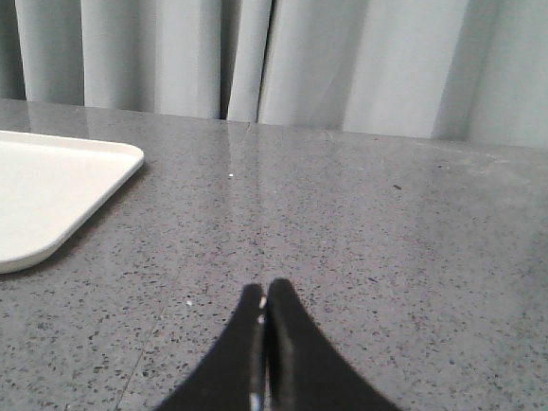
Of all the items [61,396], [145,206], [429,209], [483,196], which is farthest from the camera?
[483,196]

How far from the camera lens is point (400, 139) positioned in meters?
0.616

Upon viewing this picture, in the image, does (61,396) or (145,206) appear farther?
(145,206)

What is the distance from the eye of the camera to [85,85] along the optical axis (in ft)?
2.098

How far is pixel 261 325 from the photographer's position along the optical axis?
0.091 meters

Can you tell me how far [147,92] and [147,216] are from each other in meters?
0.352

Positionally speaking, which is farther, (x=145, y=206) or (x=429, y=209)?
(x=429, y=209)

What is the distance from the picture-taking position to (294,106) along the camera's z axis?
2.076ft

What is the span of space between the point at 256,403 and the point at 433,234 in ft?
1.096

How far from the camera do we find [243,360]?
7.9 centimetres

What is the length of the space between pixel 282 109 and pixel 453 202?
27.8 cm

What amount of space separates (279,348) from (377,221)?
1.036 ft

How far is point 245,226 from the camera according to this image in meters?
0.359

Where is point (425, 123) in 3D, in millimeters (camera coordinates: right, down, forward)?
(202, -110, 626)

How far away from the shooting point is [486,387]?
0.232 m

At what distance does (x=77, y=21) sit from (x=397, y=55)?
1.435 feet

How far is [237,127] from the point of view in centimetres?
60.4

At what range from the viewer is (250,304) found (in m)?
0.100

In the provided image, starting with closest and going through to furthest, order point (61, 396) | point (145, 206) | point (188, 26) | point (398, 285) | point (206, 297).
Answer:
point (61, 396), point (206, 297), point (398, 285), point (145, 206), point (188, 26)

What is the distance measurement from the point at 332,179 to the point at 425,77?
24.0 cm

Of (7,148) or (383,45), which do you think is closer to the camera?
(7,148)

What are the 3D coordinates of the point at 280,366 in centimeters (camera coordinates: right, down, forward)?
(0.1, 2.7, 8.1)

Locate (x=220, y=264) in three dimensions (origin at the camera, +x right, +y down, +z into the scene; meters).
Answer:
(-0.035, 0.039, 0.308)
